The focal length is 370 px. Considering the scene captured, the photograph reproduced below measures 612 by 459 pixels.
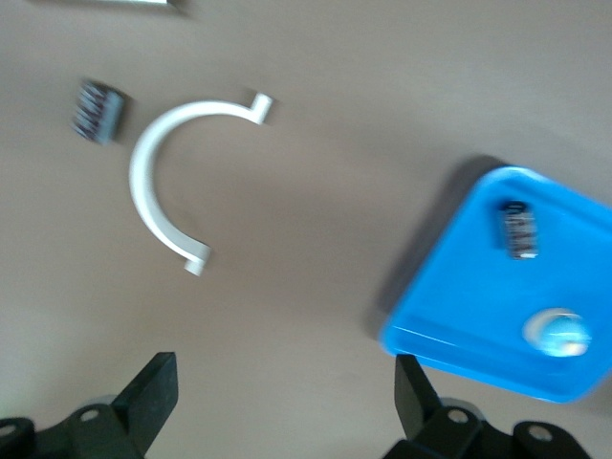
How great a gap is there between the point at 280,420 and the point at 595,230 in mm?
483

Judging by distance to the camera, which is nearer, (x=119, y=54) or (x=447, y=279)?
(x=119, y=54)

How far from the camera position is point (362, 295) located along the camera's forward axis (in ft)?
1.493

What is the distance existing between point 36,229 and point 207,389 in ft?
0.949

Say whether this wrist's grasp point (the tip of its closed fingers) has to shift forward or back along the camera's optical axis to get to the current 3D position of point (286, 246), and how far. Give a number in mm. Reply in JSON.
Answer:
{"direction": "forward", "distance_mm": 254}

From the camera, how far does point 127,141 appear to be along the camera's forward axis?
35.7cm

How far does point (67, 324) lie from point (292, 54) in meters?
0.403

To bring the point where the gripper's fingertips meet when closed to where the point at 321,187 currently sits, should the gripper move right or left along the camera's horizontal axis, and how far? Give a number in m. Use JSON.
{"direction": "right", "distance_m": 0.024}

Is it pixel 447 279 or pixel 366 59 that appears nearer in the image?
pixel 366 59

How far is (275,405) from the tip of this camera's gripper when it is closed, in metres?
0.410

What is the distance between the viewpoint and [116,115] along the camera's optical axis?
339mm

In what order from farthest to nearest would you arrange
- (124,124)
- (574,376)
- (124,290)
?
1. (574,376)
2. (124,290)
3. (124,124)

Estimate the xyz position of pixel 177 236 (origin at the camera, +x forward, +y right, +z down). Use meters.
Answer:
(0.392, -0.139, 0.003)

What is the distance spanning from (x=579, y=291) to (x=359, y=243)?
0.303 metres

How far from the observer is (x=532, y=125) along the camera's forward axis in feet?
1.238

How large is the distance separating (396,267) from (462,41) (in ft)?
0.797

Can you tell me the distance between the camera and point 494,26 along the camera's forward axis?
33.5cm

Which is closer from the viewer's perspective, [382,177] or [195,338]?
[382,177]

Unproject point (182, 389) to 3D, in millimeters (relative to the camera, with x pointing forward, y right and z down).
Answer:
(503, -173, 213)

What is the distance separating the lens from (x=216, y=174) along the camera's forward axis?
37.6cm

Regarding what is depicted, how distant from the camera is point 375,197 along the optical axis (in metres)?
0.400

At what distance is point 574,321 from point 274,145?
429 mm

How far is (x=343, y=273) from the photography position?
0.440 meters

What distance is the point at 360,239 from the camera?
1.382 ft

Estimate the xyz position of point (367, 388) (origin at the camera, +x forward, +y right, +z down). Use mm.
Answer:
(527, 84, 221)

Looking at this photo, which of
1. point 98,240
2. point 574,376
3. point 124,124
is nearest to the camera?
point 124,124

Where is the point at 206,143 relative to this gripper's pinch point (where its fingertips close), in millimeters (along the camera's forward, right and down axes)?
(198, -91, -150)
